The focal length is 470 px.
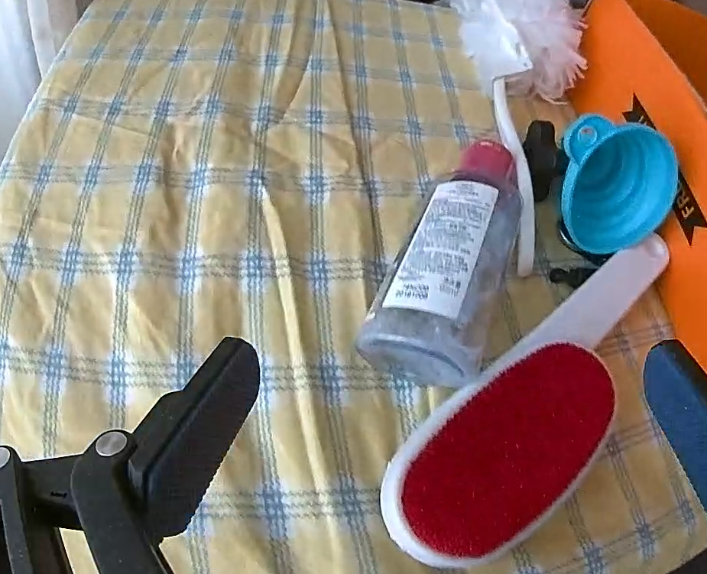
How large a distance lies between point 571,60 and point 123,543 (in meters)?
0.306

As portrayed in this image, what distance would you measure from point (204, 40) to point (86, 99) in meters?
0.083

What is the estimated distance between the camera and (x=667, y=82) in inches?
7.62

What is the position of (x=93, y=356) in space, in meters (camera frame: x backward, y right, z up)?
(-0.166, -0.103, -0.031)

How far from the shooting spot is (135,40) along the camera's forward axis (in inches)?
9.72

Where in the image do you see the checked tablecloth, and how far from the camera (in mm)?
[186, 175], 210 mm

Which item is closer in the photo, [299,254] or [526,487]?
[526,487]

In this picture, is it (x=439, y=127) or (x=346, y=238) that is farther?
(x=439, y=127)

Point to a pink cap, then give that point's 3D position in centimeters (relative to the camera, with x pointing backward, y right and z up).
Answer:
[488, 160], at (-21.0, 6.3, 5.9)

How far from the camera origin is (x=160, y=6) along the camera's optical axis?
10.48 inches

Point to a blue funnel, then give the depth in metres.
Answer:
(618, 196), 0.213 metres

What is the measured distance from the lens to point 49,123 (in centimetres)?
20.8

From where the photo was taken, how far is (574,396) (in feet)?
0.528

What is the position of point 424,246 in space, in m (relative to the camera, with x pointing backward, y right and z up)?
(-0.179, 0.027, 0.015)

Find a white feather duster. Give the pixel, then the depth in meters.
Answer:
[514, 24], 0.249 meters

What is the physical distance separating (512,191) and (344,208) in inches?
3.06

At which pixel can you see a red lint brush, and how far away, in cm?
(508, 471), 14.5 cm

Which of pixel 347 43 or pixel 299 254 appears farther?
pixel 347 43

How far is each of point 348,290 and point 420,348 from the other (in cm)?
4.9

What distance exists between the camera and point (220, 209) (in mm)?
204

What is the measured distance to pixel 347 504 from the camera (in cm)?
15.5

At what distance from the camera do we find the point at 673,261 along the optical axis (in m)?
0.209
